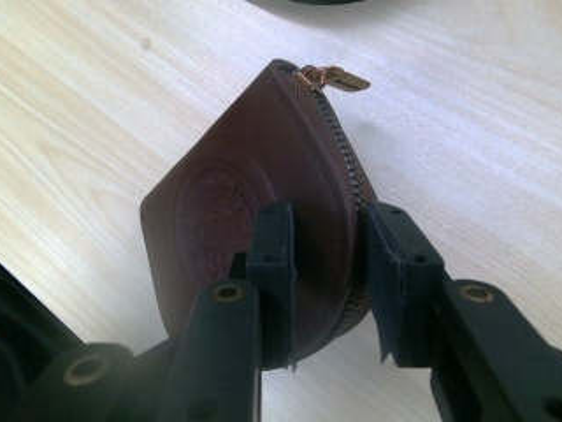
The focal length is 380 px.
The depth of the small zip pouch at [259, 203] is 11 centimetres.
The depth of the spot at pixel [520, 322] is 6 centimetres.
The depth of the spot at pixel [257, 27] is 18 centimetres.
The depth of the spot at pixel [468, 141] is 16 centimetres.
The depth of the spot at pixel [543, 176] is 15 centimetres.
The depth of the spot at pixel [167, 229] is 15 centimetres.
